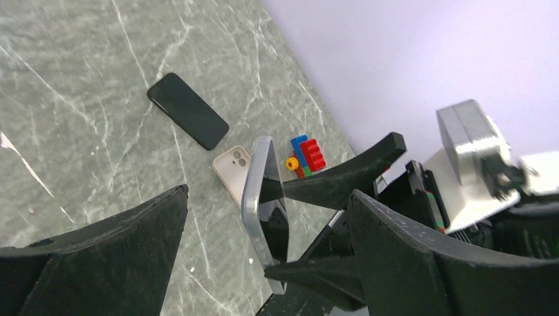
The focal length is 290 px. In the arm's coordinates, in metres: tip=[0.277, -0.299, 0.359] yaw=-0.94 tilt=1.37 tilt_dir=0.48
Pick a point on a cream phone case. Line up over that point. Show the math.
Cream phone case: at (231, 162)
Where the gripper would land: (239, 205)
Error right in the image ≈ 0.140 m (as if seen from straight overhead; perspective puts the point's pixel left of the landing spot)
Error up in the image ≈ 0.173 m
Image right, in the arm's axes = (cos(yaw), sin(yaw)) = (cos(-0.94), sin(-0.94)) = (0.590, -0.808)
Image up, in the arm's axes = (-sin(yaw), cos(yaw)) = (0.808, 0.590)
Move = error right × image right + error up × image up = 0.140 × (0.590, -0.808) + 0.173 × (0.808, 0.590) = (0.222, -0.011) m
Target = tip + move = (0.277, -0.299) + (0.222, -0.011) = (0.499, -0.310) m
Distance to move = √(0.222² + (-0.011)²) = 0.222 m
Lined up before the move (within 0.02 m)? 0.222 ≥ 0.02, so no
